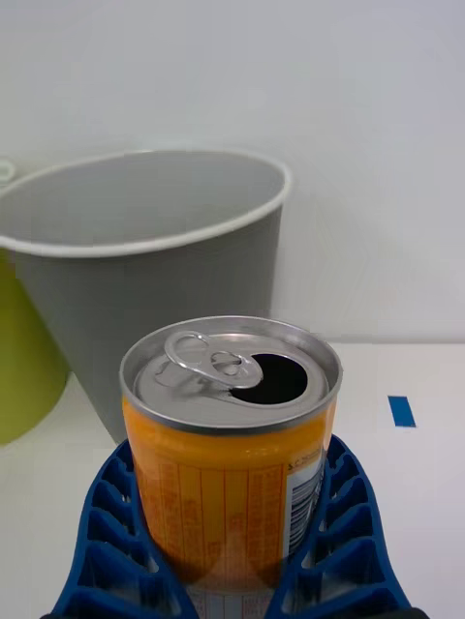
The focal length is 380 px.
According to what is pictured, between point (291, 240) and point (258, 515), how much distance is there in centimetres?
33.5

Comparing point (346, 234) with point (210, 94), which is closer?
point (210, 94)

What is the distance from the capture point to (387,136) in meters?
0.326

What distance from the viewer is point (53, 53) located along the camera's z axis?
31.1 centimetres

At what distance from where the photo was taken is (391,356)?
443 mm

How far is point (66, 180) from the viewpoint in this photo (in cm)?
31.9

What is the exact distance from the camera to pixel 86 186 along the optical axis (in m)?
0.330

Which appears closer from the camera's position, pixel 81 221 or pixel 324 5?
pixel 324 5

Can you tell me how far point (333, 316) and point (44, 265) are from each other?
33.4 centimetres

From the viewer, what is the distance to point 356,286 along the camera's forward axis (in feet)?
1.377

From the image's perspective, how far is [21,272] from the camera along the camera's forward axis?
217 mm

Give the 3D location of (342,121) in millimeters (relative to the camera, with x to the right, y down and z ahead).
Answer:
(97, -163, 322)

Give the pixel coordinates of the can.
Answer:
[232,455]

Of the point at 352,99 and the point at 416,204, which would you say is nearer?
the point at 352,99

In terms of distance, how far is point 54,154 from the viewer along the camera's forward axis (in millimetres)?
358

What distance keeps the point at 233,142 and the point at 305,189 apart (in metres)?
0.079

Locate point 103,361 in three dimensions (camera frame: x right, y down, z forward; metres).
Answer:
(-0.081, 0.032, 0.247)

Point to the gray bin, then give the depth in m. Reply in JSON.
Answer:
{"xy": [145, 281], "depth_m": 0.199}

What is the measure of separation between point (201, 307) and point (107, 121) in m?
0.223
